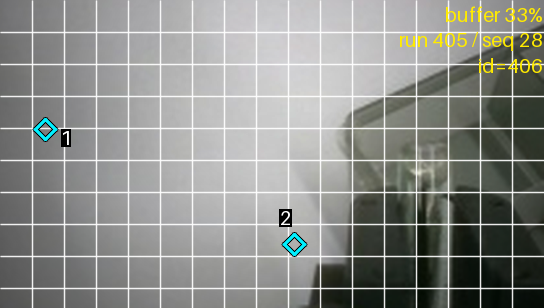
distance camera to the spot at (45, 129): 0.232 m.
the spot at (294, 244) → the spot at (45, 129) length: 0.106 m.
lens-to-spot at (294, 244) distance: 0.196 m.
